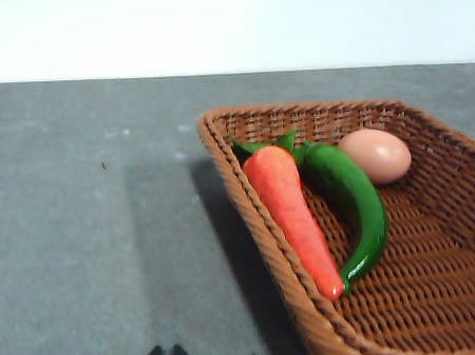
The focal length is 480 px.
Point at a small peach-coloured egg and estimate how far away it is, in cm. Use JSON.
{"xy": [376, 155], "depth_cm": 38.9}
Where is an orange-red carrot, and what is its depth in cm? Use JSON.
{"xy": [295, 214], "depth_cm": 31.6}
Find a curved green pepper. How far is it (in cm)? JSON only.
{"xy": [354, 201], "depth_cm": 34.5}
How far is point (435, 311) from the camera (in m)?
0.287
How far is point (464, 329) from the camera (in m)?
0.275
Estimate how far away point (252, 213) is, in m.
0.278
